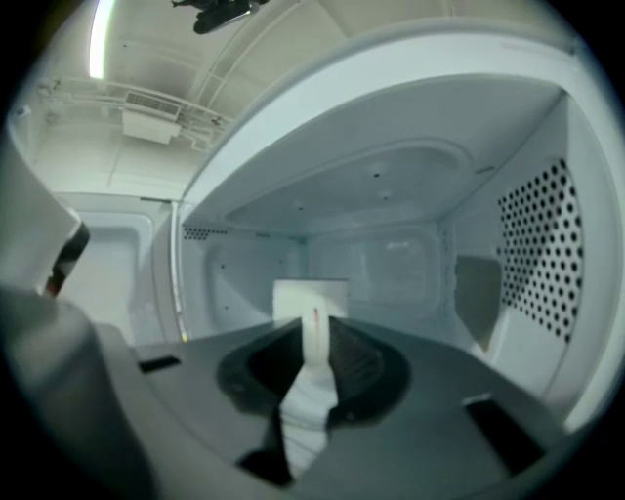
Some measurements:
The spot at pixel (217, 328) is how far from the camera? 17 cm
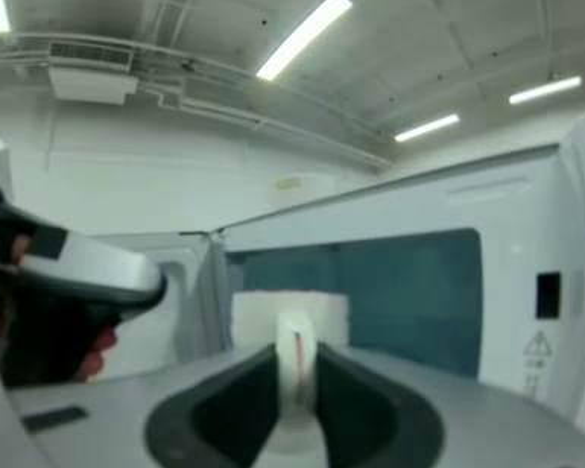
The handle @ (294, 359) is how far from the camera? 10 cm
